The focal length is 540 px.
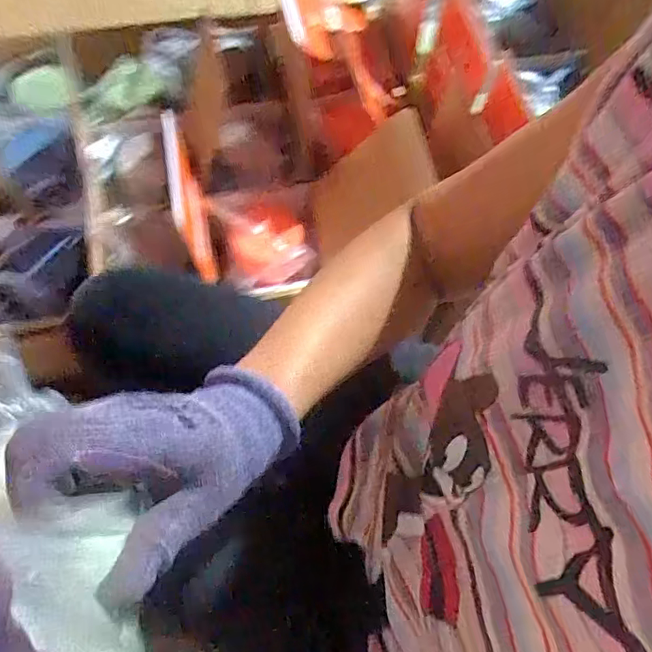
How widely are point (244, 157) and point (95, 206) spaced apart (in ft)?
0.735

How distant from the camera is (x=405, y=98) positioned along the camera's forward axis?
2.674 ft

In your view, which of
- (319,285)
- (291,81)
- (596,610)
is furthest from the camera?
(291,81)

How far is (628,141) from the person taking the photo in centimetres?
24.4

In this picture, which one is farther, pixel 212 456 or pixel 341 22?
pixel 341 22

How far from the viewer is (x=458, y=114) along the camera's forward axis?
848 millimetres

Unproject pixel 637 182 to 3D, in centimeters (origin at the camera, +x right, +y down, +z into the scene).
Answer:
(12.8, -5.8, 23.6)

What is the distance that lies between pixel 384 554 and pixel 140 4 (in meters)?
0.809

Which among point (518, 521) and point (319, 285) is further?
point (319, 285)

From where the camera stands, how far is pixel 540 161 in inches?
13.35

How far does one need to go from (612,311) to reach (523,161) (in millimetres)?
135

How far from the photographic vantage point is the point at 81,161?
2.436 feet

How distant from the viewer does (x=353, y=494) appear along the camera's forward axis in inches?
17.05

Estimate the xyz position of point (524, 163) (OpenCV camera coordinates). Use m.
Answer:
(0.118, -0.096, 0.341)

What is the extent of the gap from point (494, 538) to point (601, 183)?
0.554 feet

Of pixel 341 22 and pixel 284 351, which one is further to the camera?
pixel 341 22

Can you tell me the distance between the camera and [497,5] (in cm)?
89.8

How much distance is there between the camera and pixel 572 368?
249 mm

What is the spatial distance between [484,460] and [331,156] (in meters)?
0.673

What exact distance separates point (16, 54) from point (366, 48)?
532 mm

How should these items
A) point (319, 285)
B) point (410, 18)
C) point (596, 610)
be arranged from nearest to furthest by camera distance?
point (596, 610)
point (319, 285)
point (410, 18)

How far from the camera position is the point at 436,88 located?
82.5 centimetres

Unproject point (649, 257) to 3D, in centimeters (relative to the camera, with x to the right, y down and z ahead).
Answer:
(13.1, -2.6, 23.0)
